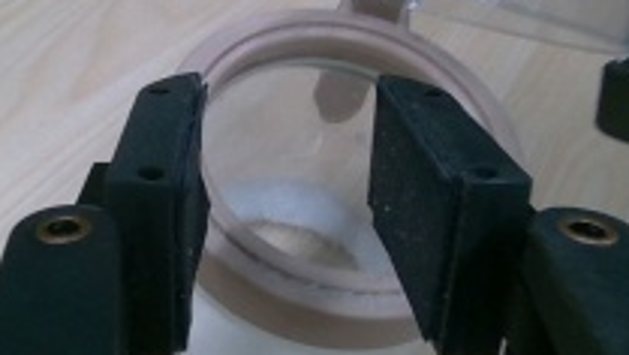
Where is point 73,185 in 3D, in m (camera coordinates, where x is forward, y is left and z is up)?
(0.226, 0.086, -0.003)

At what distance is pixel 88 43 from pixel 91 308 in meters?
0.224

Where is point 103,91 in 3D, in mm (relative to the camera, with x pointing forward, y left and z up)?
(250, 84, 34)

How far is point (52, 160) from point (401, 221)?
0.556 ft

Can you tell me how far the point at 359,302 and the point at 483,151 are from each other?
47mm

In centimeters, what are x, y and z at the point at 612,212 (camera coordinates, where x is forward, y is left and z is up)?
(26.9, -11.5, -1.3)

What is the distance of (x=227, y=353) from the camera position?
6.15 inches

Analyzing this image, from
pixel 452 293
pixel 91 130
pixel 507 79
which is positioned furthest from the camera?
pixel 507 79

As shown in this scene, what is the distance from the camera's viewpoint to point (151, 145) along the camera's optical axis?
8.5cm

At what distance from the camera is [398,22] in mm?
165

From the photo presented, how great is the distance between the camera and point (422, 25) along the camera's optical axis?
0.306m

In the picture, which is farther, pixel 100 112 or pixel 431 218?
pixel 100 112

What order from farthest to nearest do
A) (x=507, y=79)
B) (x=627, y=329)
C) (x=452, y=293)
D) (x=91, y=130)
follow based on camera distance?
(x=507, y=79) → (x=91, y=130) → (x=452, y=293) → (x=627, y=329)

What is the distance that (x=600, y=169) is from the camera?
0.916ft

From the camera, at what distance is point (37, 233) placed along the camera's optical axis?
7.1 centimetres

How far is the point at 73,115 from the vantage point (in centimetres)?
24.2

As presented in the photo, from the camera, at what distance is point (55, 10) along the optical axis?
10.58 inches

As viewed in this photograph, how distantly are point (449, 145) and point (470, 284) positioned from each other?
0.018m

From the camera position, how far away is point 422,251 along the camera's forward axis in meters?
0.091

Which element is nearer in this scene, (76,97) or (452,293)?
(452,293)

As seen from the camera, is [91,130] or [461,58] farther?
[461,58]

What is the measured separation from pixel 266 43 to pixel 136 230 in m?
0.085

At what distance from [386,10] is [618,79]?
0.069 m
